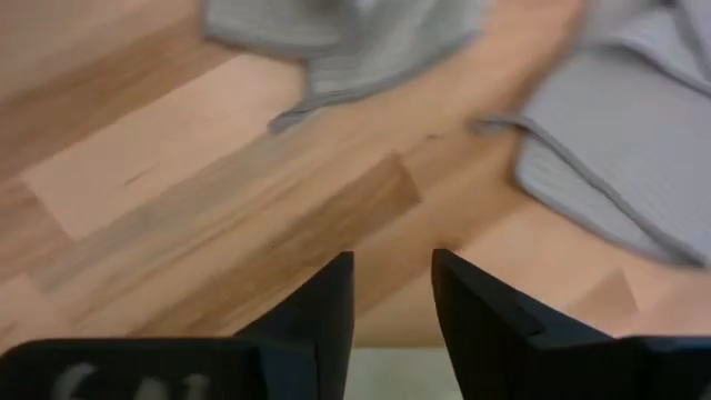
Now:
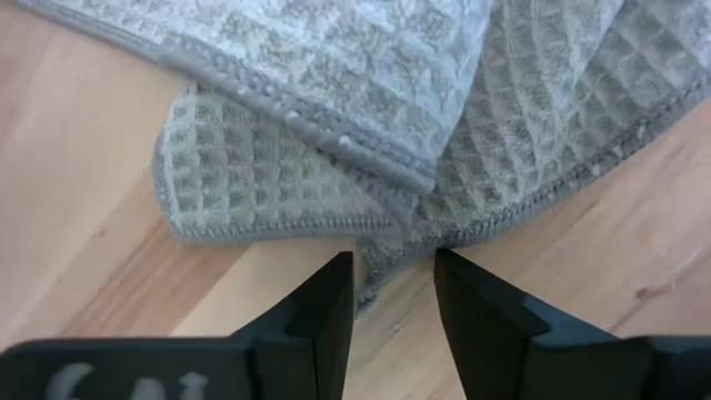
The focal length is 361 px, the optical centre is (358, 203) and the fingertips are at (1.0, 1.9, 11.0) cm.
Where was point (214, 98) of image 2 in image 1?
out of view
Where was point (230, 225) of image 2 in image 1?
[243, 33]
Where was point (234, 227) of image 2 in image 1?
[244, 35]
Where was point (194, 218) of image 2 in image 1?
[225, 21]
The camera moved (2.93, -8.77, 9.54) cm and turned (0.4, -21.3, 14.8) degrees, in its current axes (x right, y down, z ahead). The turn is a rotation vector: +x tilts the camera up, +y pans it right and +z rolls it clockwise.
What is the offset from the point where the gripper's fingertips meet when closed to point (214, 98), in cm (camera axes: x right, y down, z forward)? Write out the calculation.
Same point in image 1: out of view, so can't triangulate
Depth ≈ 9.7 cm
Right of the camera = (x − centre x) × depth / focal length = (214 − 358) × 9.7 / 361 = -3.9 cm
Down from the camera = (y − centre y) × depth / focal length = (98 − 203) × 9.7 / 361 = -2.8 cm
From the fingertips = (right, down, depth) − fingertips = (-3.9, -2.8, 9.7) − (1.0, 1.9, 11.0) = (-4.9, -4.7, -1.3) cm
Is that point where the fingertips would close? no
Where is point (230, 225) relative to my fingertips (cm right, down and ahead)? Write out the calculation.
Same point in image 1: (243, 33)
Lens distortion: small
Without the rotation = (243, 33) rotated by (-0.4, 21.3, -14.8) degrees = (343, 63)
Shift in y = 63 − 225 = -162 px
Pixels from centre = 63 − 203 = -140 px
Depth = (focal length × move down − pixels from centre × move ahead) / shift = (361 × (-8.77) − (-140) × 9.54) / (-162) = (-3165.97 − (-1335.6)) / (-162) = -1830.37 / (-162) = 11.3 cm
Right of the camera = (x − centre x) × depth / focal length = (230 − 358) × 11.3 / 361 = -4.0 cm
Down from the camera = (y − centre y) × depth / focal length = (225 − 203) × 11.3 / 361 = 0.7 cm
From the fingertips = (right, down, depth) − fingertips = (-4.0, 0.7, 11.3) − (1.0, 1.9, 11.0) = (-5.0, -1.2, 0.3) cm
Is that point where the fingertips would close? no
